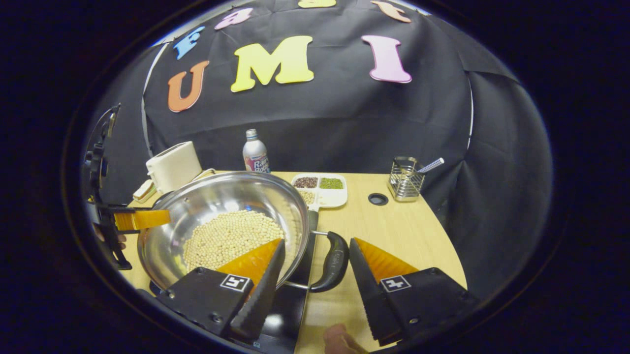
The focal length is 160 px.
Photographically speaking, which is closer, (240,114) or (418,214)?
(418,214)

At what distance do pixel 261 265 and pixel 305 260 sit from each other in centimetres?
12.9

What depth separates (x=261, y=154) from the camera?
1.226 feet

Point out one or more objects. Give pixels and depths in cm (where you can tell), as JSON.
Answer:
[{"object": "cooktop", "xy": [294, 315]}, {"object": "wire basket", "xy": [404, 180]}, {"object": "pot", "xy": [221, 197], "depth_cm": 26.4}]

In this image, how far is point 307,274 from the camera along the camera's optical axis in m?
0.182

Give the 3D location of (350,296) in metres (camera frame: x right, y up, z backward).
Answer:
(0.047, -0.187, -0.163)

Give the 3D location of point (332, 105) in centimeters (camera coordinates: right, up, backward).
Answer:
(5.6, 31.1, -51.8)

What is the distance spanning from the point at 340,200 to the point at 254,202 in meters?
0.199

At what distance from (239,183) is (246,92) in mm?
510

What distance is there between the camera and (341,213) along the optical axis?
1.133 ft

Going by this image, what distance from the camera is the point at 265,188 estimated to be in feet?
0.847

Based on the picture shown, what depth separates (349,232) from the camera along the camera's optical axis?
0.960 ft

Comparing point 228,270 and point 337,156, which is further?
point 337,156

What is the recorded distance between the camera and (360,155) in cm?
60.8

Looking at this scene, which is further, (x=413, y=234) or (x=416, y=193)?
(x=416, y=193)

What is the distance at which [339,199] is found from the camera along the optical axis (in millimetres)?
378

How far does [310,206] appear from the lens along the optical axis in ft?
1.165

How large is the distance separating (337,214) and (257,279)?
0.928ft
